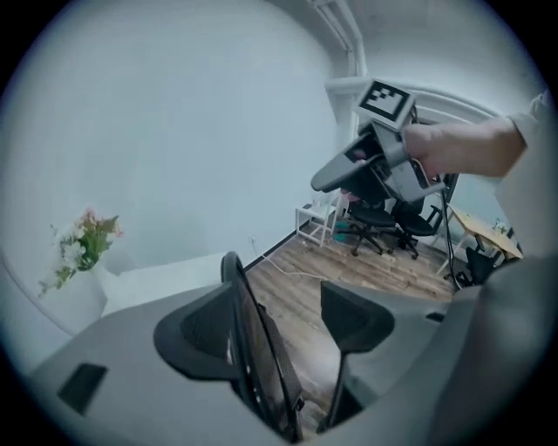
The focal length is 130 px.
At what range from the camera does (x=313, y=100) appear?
1.18 metres

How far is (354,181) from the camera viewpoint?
172 millimetres

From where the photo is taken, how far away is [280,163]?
1180 mm

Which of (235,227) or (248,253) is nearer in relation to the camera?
(235,227)

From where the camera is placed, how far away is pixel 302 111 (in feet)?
3.71

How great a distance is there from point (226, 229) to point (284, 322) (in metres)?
0.88

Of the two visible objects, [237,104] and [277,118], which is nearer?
[237,104]

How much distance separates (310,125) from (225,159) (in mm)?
1143

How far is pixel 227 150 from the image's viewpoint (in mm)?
772

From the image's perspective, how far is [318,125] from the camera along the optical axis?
1.41m

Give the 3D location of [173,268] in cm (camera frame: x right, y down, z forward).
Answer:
(-43.5, 20.0, 44.5)

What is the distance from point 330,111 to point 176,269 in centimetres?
242.1

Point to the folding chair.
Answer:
(255, 349)

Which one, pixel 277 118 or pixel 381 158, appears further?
pixel 277 118

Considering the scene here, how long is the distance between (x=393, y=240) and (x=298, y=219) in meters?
1.54

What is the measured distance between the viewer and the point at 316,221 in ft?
7.06

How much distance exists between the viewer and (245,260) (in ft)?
4.17

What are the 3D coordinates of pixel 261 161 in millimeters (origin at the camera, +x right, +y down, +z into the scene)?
(-134, -485, 1010)
